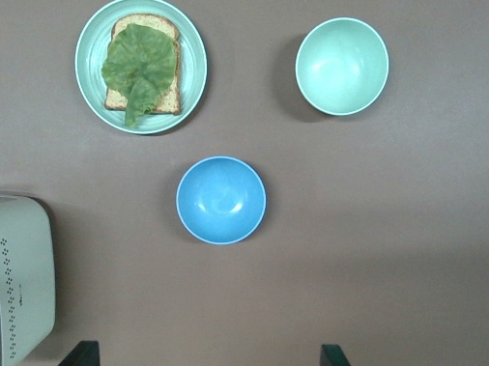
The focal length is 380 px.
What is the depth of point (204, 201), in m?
0.604
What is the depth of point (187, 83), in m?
0.582
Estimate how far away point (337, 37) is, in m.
0.555
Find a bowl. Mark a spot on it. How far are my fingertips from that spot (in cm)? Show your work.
Where the fingertips would meet: pixel (210, 364), depth: about 16.4 cm
Bowl: pixel (341, 60), depth: about 57.4 cm
Forward = object depth - fingertip depth = 57.4 - 16.4 = 41.0 cm
Right of the fingertips: about 17.6 cm
Down from the fingertips: about -31.4 cm
Distance = sqrt(forward^2 + right^2 + down^2) = sqrt(41.0^2 + 17.6^2 + (-31.4)^2) = 54.6 cm
